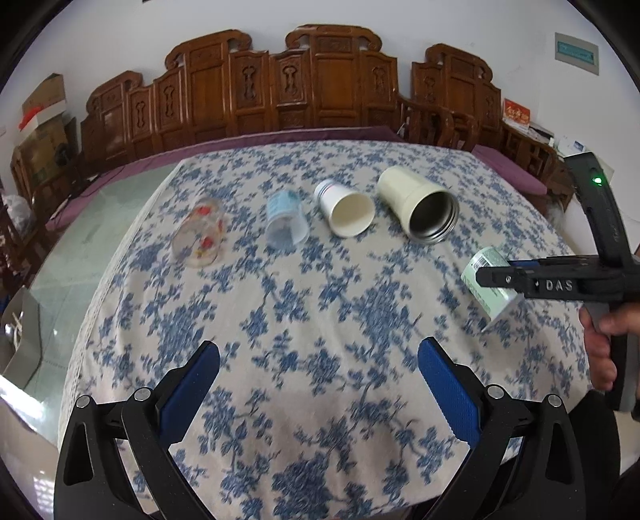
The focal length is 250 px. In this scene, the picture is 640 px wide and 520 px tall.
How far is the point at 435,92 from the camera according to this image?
1.048 m

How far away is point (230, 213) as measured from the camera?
0.402m

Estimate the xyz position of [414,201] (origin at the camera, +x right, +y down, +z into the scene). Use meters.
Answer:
(0.124, -0.093, 0.297)

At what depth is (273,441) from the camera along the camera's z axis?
17.4cm

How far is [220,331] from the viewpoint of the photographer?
24.9 centimetres

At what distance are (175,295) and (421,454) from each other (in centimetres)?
33.0

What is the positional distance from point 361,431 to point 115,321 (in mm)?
331

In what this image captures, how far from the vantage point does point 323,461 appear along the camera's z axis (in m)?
0.162

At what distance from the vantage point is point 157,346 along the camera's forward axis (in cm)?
23.0

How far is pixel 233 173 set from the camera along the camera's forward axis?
518mm

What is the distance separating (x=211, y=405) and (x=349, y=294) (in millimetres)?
193

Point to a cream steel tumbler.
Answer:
(418, 204)

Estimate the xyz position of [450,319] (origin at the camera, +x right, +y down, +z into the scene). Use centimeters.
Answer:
(15.3, 5.6, 25.6)

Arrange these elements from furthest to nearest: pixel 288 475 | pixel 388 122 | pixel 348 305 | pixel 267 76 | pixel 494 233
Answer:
pixel 388 122
pixel 267 76
pixel 494 233
pixel 348 305
pixel 288 475

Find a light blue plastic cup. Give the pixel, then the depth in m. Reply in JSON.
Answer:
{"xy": [286, 226], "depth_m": 0.318}

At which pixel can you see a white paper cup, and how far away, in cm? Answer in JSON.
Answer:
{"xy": [346, 210], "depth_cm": 33.0}

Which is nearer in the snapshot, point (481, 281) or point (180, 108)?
point (481, 281)

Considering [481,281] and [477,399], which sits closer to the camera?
[477,399]

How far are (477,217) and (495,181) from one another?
0.297 meters

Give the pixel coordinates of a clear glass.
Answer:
(199, 238)

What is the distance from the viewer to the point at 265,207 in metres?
0.412
